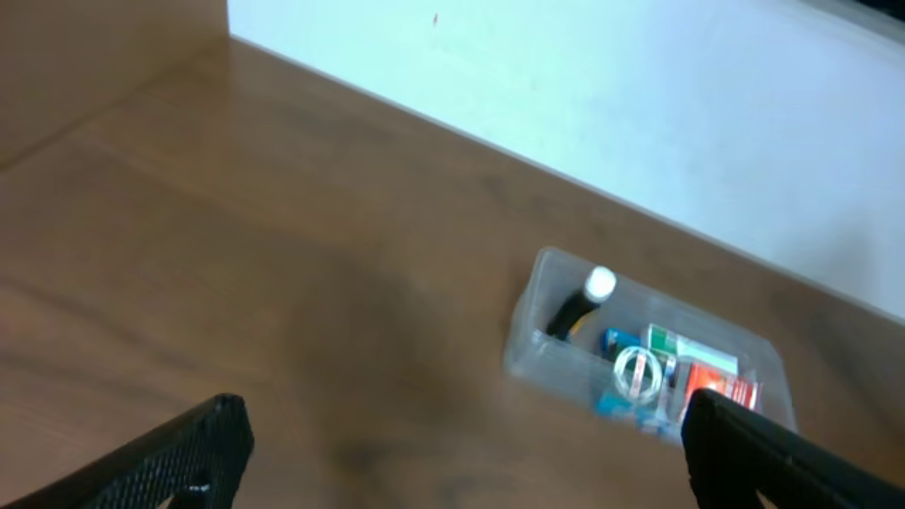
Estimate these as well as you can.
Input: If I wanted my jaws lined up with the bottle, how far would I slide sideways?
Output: 14.8cm right
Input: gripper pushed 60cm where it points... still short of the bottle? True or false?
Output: false
